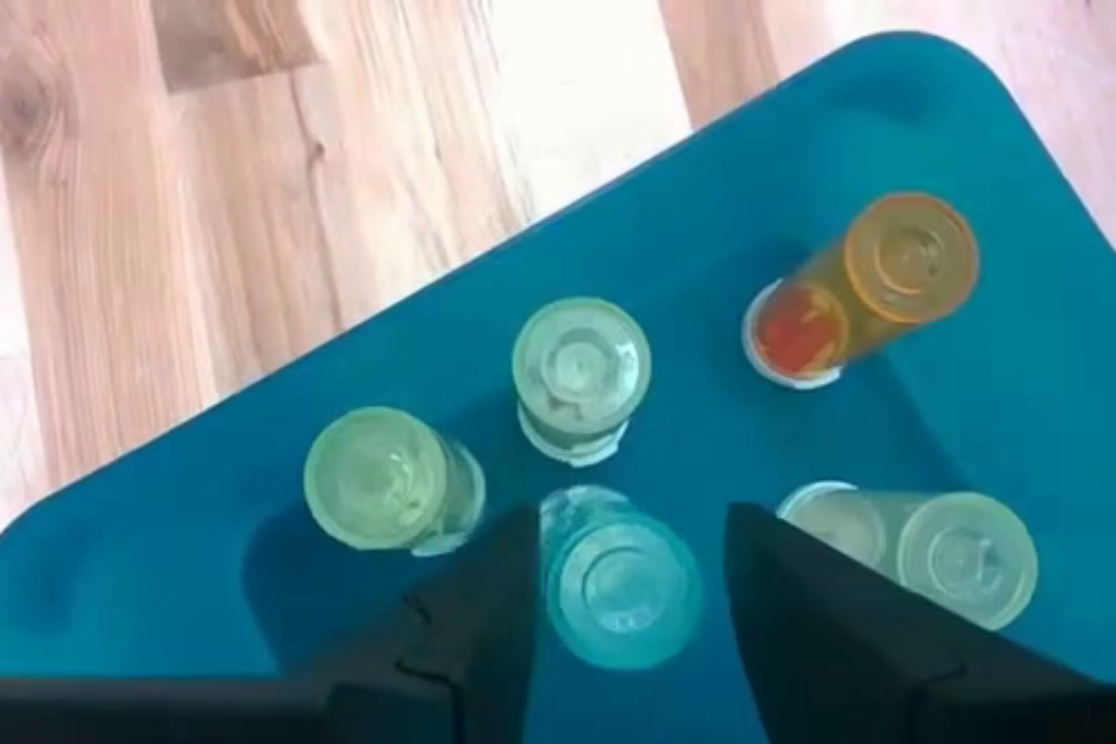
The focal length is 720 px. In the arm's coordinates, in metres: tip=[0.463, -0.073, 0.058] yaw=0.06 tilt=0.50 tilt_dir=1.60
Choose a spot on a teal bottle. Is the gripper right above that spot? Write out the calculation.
Teal bottle: pixel (617, 584)
Where the gripper would land: (634, 528)
Offset right in the image ≈ -0.003 m
Offset up in the image ≈ -0.009 m
Image right, in the arm's axes = (cos(yaw), sin(yaw)) = (cos(0.06), sin(0.06)) = (0.998, 0.060)
Image up, in the arm's axes = (-sin(yaw), cos(yaw)) = (-0.060, 0.998)
Move = offset right × image right + offset up × image up = -0.003 × (0.998, 0.060) + (-0.009) × (-0.060, 0.998) = (-0.002, -0.009) m
Goal = tip + move = (0.463, -0.073) + (-0.002, -0.009) = (0.461, -0.082) m
Distance to move = √((-0.002)² + (-0.009)²) = 0.009 m
Lined up (within 0.02 m)? 0.009 < 0.02, so yes
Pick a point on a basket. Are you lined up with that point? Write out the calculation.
Basket: pixel (1099, 403)
Where the gripper would land: (634, 528)
Offset right in the image ≈ 0.092 m
Offset up in the image ≈ 0.023 m
Image right, in the arm's axes = (cos(yaw), sin(yaw)) = (cos(0.06), sin(0.06)) = (0.998, 0.060)
Image up, in the arm's axes = (-sin(yaw), cos(yaw)) = (-0.060, 0.998)
Move = offset right × image right + offset up × image up = 0.092 × (0.998, 0.060) + 0.023 × (-0.060, 0.998) = (0.090, 0.028) m
Goal = tip + move = (0.463, -0.073) + (0.090, 0.028) = (0.553, -0.045) m
Distance to move = √(0.090² + 0.028²) = 0.094 m
Lined up (within 0.02 m)? 0.094 ≥ 0.02, so no
